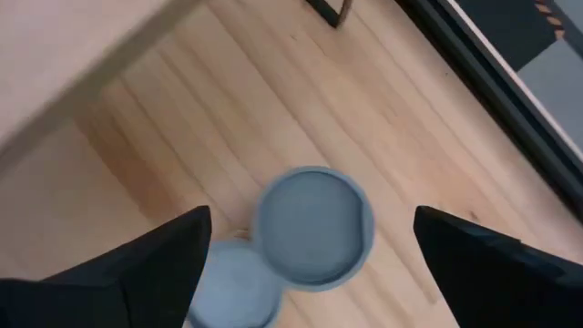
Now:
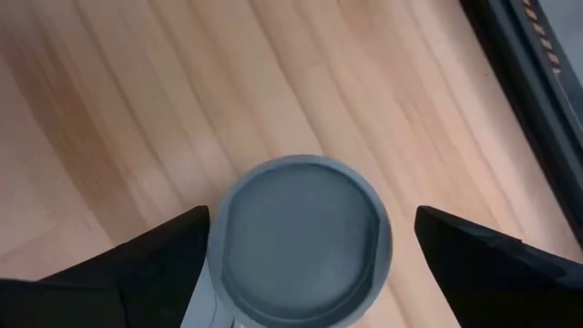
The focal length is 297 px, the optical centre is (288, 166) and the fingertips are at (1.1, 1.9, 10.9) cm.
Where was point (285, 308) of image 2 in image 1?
[305, 274]
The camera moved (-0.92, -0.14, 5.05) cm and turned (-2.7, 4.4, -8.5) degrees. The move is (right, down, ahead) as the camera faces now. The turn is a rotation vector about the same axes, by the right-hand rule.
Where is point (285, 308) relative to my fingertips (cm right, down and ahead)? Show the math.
Same point in image 1: (305, 274)
Lens distortion: small
Corrected for the turn = (305, 274) rotated by (2.7, -4.4, 8.5) degrees = (267, 258)
Shift in y = 258 - 308 = -50 px
Pixels from centre = 258 - 166 = 92 px
Depth = (focal length * move down - pixels from centre * move ahead) / shift = (297 * (-0.14) - 92 * 5.05) / (-50) = (-41.58 - 464.6) / (-50) = -506.18 / (-50) = 10.1 cm
Right of the camera = (x - centre x) * depth / focal length = (285 - 288) * 10.1 / 297 = -0.1 cm
Down from the camera = (y - centre y) * depth / focal length = (308 - 166) * 10.1 / 297 = 4.8 cm
Offset = (right, down, depth) - fingertips = (-0.1, 4.8, 10.1) - (1.1, 1.9, 10.9) = (-1.2, 2.9, -0.8) cm
Would the fingertips close on that exact spot? no
